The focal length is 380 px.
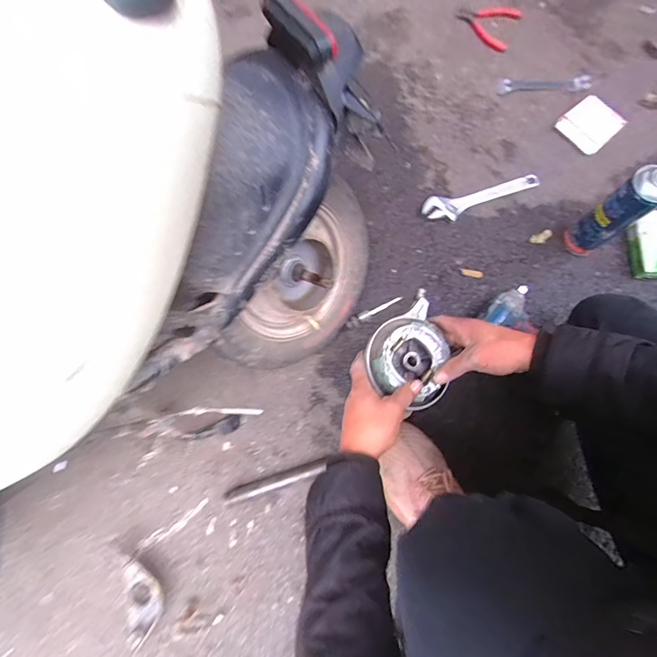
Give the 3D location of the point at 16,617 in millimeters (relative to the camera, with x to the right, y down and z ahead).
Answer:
(-546, 506, 673)

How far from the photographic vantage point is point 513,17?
2.903 feet

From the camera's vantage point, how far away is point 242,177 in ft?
1.169

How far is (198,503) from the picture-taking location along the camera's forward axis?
27.27 inches

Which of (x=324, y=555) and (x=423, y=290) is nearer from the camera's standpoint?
(x=324, y=555)

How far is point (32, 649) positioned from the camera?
661mm

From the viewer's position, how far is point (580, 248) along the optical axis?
0.745 m

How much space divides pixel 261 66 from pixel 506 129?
26.30 inches

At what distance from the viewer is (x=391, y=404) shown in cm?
45.5

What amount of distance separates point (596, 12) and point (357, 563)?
1.089 m

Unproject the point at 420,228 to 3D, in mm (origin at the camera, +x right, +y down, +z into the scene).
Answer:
(194, -209, 808)

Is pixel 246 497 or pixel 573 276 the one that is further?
pixel 573 276

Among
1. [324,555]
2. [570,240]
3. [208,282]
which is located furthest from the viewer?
[570,240]

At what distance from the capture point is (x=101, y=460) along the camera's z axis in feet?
2.364

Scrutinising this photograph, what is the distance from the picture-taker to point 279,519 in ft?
2.266

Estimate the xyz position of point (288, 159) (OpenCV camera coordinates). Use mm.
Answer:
(-39, -164, 374)

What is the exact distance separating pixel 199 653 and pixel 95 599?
0.671ft

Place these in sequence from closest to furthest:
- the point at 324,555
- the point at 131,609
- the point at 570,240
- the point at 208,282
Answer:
the point at 324,555
the point at 208,282
the point at 131,609
the point at 570,240

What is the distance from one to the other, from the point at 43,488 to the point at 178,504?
25.8 centimetres

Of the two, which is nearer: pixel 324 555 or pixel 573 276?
pixel 324 555

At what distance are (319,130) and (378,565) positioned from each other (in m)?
0.414

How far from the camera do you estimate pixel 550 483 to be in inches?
26.82

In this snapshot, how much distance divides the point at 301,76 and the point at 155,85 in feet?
0.705
